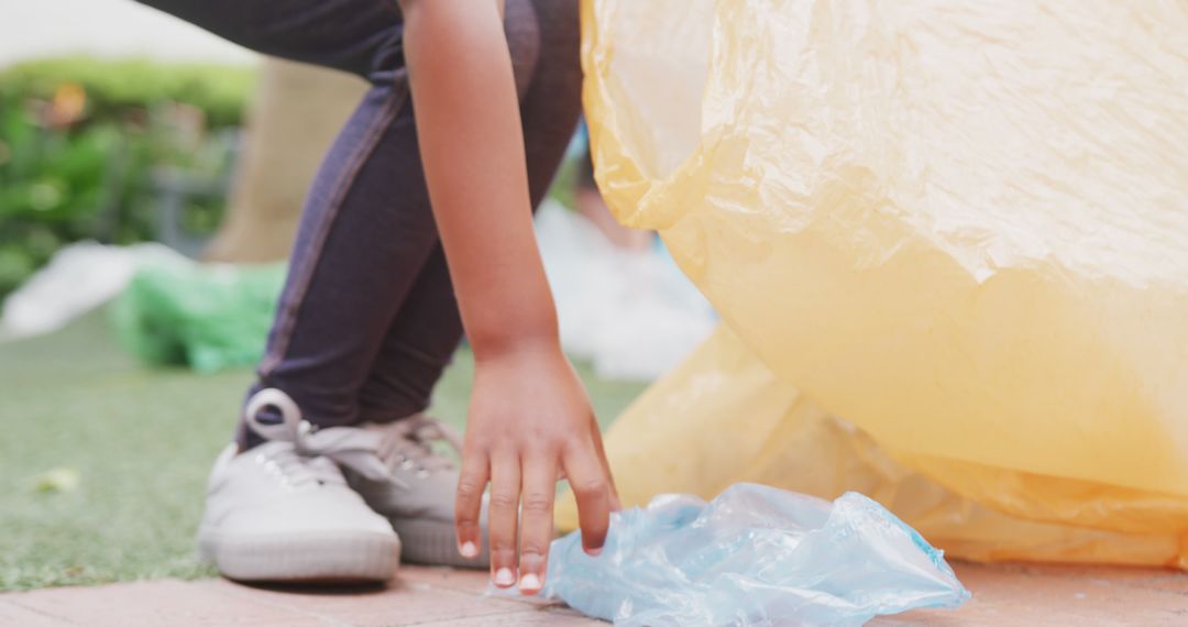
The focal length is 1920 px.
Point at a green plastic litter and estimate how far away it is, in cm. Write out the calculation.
Position in the image: (198, 314)
Edge pixels: (114, 323), (276, 305)
Size in pixels = √((276 − 114)² + (323 − 305)²) = 163 px
Physical size ≈ 20.5 cm
Depth = focal length × physical size ÷ size in pixels = 1920 × 20.5 ÷ 163 = 241.5 cm
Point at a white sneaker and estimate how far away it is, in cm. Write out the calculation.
Position in the image: (296, 506)
Edge pixels: (220, 457), (394, 570)
Size in pixels = √((394 − 220)² + (570 − 457)²) = 207 px
Physical size ≈ 11.4 cm
Depth = focal length × physical size ÷ size in pixels = 1920 × 11.4 ÷ 207 = 105.7 cm
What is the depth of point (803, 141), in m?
0.972
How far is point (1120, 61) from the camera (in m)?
1.048
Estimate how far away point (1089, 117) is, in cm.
102.5
